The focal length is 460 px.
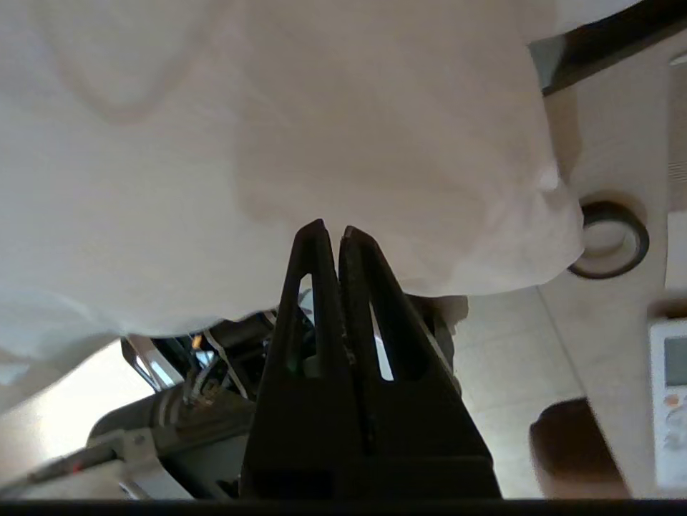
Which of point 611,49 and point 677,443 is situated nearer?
point 611,49

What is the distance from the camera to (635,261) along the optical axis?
0.366 metres

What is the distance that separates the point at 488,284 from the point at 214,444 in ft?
0.934

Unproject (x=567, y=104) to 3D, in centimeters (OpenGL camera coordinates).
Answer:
(15.1, 10.4, -32.6)

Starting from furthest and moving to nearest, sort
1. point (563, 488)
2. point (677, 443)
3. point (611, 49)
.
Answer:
point (563, 488) → point (677, 443) → point (611, 49)

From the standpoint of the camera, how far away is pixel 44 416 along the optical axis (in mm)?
1176

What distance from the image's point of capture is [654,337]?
399 millimetres

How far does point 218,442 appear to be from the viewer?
0.411 metres

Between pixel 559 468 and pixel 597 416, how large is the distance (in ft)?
0.909

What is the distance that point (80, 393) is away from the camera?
1086 mm

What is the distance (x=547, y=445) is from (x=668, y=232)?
1.620 feet

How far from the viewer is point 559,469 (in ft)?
2.319

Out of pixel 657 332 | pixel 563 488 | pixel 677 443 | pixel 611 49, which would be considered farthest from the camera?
pixel 563 488

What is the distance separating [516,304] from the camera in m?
1.125

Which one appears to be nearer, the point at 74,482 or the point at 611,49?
the point at 611,49

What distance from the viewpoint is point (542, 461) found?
2.423 ft

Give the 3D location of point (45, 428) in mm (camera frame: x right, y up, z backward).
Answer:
(-828, -473, -1209)

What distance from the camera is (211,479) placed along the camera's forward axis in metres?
0.432

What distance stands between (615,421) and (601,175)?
0.902ft

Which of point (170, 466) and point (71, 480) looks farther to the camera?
point (71, 480)

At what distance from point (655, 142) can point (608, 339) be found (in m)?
0.180

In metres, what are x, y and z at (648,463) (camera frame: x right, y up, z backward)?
(0.315, -0.212, -0.502)

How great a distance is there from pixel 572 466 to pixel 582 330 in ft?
1.272
